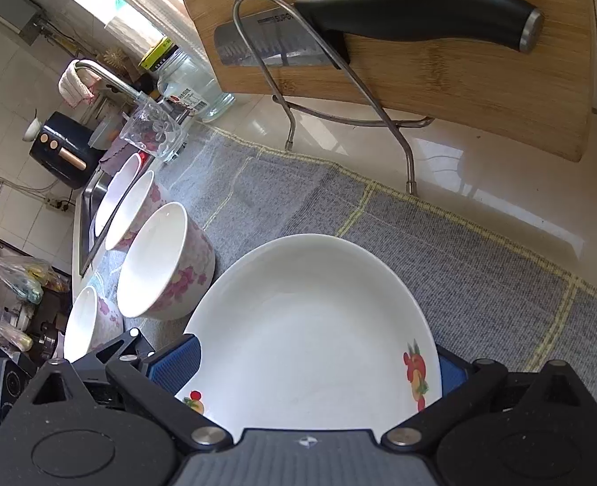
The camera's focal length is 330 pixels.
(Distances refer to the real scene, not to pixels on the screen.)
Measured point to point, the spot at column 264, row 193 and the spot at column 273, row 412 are 195 mm apart.
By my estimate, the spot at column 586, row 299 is 113 mm from the camera.
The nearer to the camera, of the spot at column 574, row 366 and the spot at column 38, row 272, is the spot at column 574, row 366.
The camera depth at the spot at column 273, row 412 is 157 mm.
